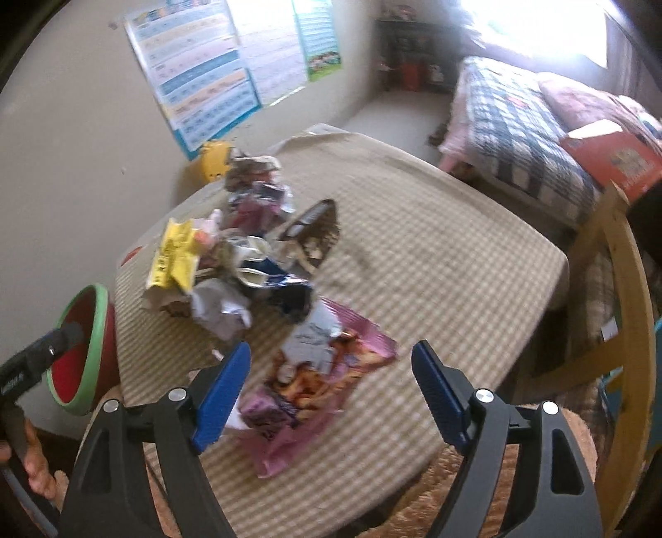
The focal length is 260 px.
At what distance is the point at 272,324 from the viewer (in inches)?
9.80

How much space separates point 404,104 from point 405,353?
2021 mm

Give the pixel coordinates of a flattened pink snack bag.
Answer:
(315,385)

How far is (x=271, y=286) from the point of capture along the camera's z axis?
214mm

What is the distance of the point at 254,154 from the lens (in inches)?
35.42

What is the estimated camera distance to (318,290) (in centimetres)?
26.2

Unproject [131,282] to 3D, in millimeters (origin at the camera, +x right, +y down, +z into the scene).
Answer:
(-334, 6, 325)

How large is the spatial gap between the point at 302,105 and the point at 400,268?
115.8cm

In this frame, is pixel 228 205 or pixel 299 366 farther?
pixel 228 205

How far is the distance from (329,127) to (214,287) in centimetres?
43.6

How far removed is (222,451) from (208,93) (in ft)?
3.013

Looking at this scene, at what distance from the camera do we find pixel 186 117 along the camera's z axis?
0.571 m

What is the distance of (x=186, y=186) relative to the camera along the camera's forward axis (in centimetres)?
68.2

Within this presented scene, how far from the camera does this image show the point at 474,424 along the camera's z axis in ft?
0.200

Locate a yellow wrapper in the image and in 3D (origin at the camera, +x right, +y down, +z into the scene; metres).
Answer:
[176,257], at (-0.160, -0.022, 0.225)

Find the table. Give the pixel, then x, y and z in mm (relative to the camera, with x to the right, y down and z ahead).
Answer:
(455, 265), at (132, -14, 251)

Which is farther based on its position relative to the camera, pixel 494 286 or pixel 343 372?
pixel 494 286

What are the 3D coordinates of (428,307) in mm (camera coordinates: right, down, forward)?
(93, 28, 232)

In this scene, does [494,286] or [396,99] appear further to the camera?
[396,99]

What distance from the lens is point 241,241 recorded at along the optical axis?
0.217m
